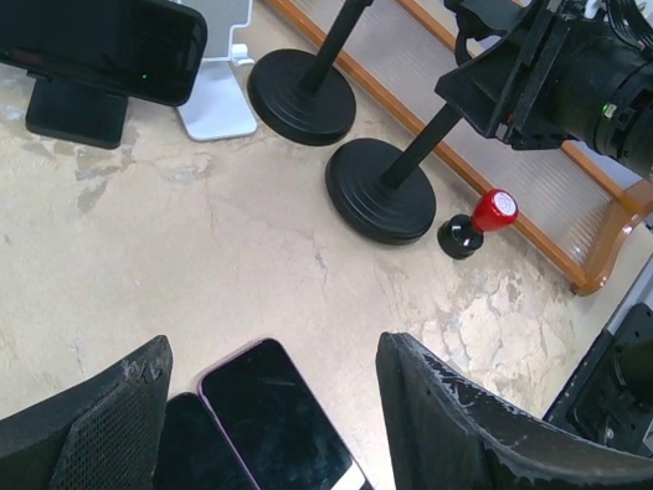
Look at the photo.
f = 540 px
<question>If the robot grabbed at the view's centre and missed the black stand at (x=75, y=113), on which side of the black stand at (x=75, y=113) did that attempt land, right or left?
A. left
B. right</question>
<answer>B. right</answer>
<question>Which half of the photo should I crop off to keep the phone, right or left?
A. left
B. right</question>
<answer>B. right</answer>
